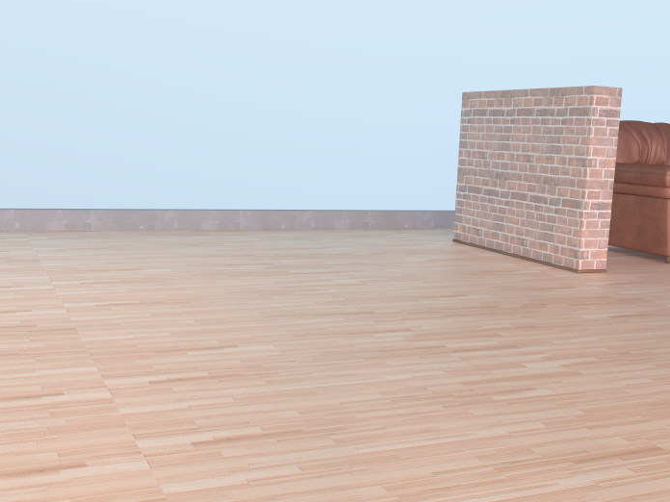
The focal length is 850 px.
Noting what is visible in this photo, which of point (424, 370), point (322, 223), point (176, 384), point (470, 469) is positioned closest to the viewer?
point (470, 469)

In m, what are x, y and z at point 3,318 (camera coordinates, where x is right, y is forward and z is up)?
(-1.22, 3.20, -0.25)

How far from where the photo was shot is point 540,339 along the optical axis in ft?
10.4

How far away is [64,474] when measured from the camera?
70.7 inches

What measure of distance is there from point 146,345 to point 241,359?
1.16 feet

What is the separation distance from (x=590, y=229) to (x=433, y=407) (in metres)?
2.85

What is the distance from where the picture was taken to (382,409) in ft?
7.52

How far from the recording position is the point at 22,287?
3.82 m

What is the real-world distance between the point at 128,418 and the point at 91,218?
4014 mm

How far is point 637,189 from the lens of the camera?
554cm

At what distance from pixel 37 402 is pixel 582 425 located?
1.43 metres

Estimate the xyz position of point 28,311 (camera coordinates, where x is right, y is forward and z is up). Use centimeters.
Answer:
(-118, 334, -23)

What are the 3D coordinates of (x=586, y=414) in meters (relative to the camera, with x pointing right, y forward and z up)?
(0.69, 2.30, -0.45)

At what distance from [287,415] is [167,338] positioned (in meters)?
0.92

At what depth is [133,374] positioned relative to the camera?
254 cm

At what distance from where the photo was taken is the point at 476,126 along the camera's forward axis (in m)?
5.84

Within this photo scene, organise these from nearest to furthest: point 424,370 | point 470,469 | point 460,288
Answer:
point 470,469 → point 424,370 → point 460,288

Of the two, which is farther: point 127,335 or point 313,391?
point 127,335

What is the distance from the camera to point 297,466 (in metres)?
1.87

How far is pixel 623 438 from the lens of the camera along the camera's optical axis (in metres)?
2.12

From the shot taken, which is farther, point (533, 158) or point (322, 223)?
point (322, 223)

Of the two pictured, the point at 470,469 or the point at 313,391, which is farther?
the point at 313,391

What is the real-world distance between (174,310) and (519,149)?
278 centimetres
